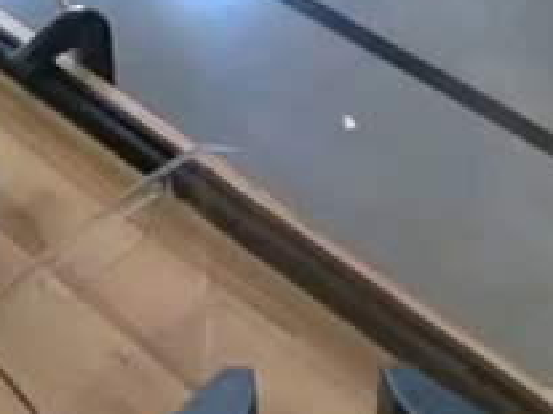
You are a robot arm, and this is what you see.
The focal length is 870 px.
Query: Need depth of the spot at (78, 265) from the camera. Use a full sentence.
Result: The estimated depth of the spot at (78, 265) from the camera is 503mm.
Query: Need depth of the spot at (361, 353) from the camera. Use a full sentence.
Result: The estimated depth of the spot at (361, 353) from the camera is 483mm.
Query: Need depth of the spot at (174, 393) from the camera. Use a full sentence.
Result: The estimated depth of the spot at (174, 393) from the camera is 451mm.
Query: Need depth of the spot at (236, 65) from the camera. Use a full sentence.
Result: The estimated depth of the spot at (236, 65) from the camera is 2135mm.
Query: Need depth of the spot at (508, 137) from the camera. Use a full sentence.
Result: The estimated depth of the spot at (508, 137) from the camera is 2057mm.
Query: Need depth of the spot at (78, 118) from the camera. Use a full sentence.
Result: The estimated depth of the spot at (78, 118) from the camera is 585mm.
Query: i need the depth for the spot at (105, 62)
Use a full sentence.
Result: In camera coordinates, the spot at (105, 62) has a depth of 648mm.
